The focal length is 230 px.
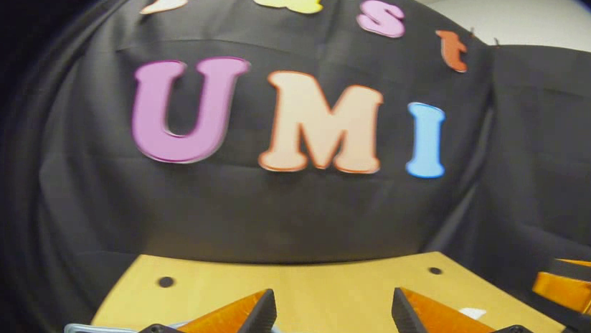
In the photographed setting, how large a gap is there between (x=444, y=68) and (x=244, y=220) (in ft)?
3.097

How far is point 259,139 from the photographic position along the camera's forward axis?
1.871ft

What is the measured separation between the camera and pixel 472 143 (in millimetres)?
716

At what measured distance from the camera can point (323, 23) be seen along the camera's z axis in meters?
0.570

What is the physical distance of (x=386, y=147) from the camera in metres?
0.653

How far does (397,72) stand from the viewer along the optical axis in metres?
0.645

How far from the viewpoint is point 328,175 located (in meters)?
0.621

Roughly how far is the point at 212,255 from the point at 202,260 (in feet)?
0.152

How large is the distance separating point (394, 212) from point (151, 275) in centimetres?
77.9

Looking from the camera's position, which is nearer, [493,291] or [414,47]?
[493,291]

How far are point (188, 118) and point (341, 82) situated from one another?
417 mm

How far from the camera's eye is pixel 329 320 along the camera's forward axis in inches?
15.53

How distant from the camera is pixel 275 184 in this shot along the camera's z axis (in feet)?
1.958

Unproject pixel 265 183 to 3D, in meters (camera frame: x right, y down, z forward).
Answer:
(-0.078, 0.048, 0.592)

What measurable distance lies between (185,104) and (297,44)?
340 mm

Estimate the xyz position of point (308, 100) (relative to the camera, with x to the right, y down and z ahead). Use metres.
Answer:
(0.027, -0.197, 0.585)

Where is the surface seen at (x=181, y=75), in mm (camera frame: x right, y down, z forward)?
(-300, -270, 498)

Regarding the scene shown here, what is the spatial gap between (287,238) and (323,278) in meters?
0.167

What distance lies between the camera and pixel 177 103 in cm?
50.7
